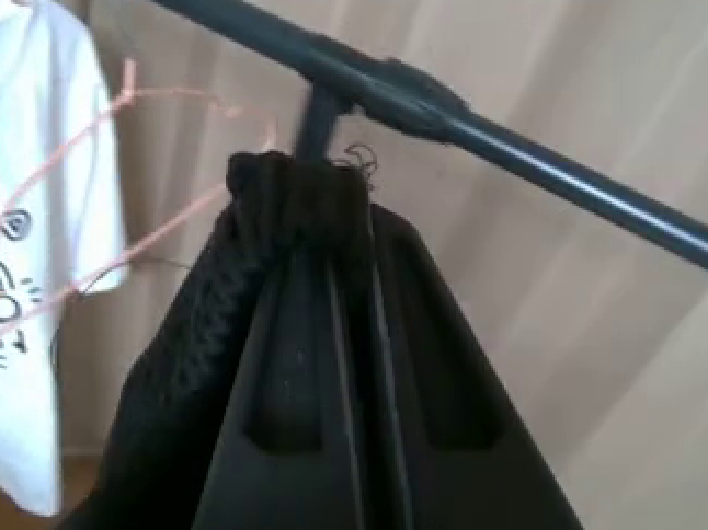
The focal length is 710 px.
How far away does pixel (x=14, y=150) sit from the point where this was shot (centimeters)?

Roughly 62.0cm

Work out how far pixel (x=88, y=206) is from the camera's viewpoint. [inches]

Roughly 26.6in

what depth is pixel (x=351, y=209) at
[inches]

Roughly 4.6in

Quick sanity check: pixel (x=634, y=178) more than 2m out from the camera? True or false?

False

